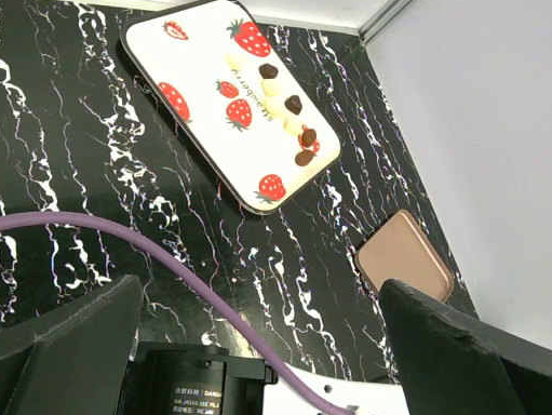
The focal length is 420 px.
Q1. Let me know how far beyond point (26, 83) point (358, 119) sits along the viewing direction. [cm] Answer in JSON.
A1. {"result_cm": 33.5}

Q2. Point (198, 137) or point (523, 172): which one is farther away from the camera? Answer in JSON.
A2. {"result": "point (523, 172)"}

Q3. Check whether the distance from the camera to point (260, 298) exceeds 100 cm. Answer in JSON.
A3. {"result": false}

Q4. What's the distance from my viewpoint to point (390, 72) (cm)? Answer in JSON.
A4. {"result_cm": 95.8}

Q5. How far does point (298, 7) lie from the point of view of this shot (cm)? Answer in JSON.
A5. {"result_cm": 85.4}

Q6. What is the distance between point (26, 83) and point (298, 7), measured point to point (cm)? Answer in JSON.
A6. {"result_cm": 54.3}

